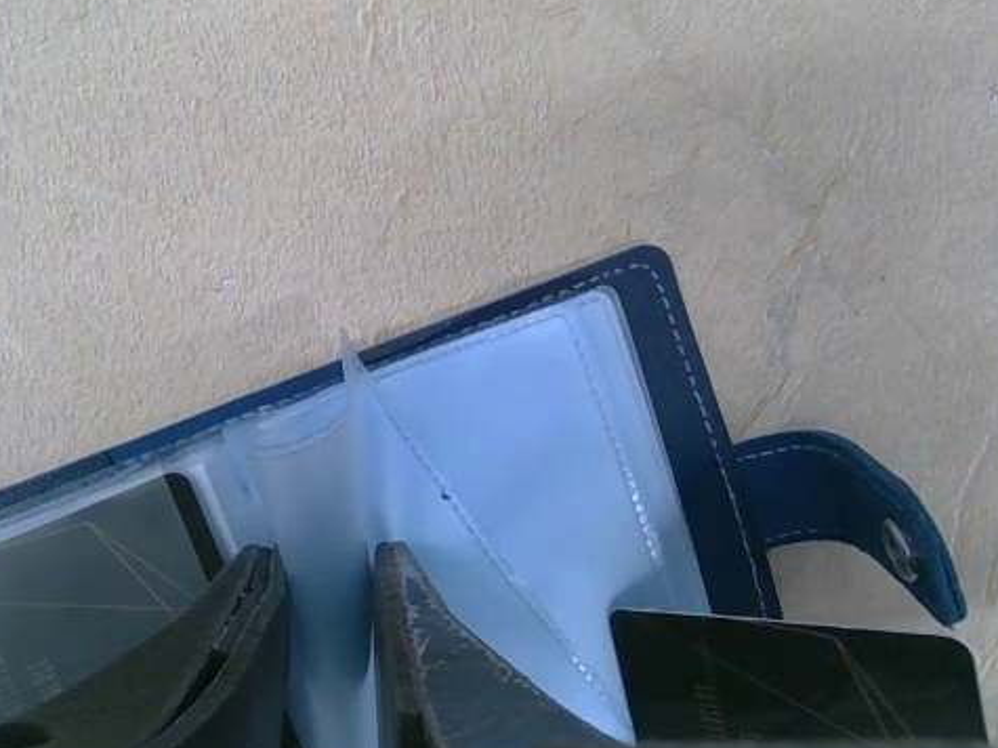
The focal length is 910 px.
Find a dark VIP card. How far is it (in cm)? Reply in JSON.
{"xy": [732, 677], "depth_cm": 13.9}
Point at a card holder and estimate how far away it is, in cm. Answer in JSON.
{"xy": [509, 440], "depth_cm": 15.0}
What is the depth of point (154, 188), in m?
0.146
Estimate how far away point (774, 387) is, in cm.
16.7
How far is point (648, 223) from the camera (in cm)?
15.9
